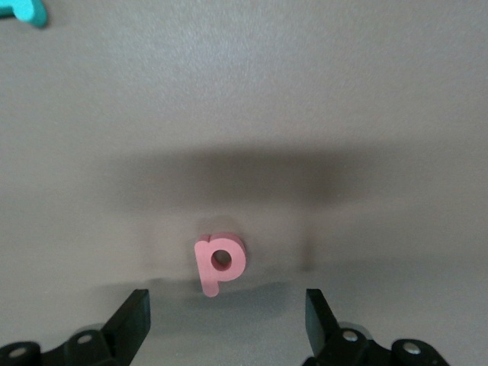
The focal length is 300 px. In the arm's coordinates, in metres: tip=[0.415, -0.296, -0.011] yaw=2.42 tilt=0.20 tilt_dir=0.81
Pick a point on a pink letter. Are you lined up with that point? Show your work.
Pink letter: pixel (214, 272)
Spot straight below the gripper: (227, 298)
Error right in the picture ≈ -0.006 m
Error up in the picture ≈ 0.020 m
Picture right, in the arm's axes = (cos(yaw), sin(yaw)) = (cos(2.42), sin(2.42)) = (-0.751, 0.661)
Picture up, in the arm's axes = (-sin(yaw), cos(yaw)) = (-0.661, -0.751)
Move = error right · picture right + error up · picture up = -0.006 · (-0.751, 0.661) + 0.020 · (-0.661, -0.751) = (-0.009, -0.019) m
New position = tip + move = (0.415, -0.296) + (-0.009, -0.019) = (0.406, -0.315) m
Distance to move = √((-0.009)² + (-0.019)²) = 0.021 m
Lined up (within 0.02 m)? 0.021 ≥ 0.02, so no
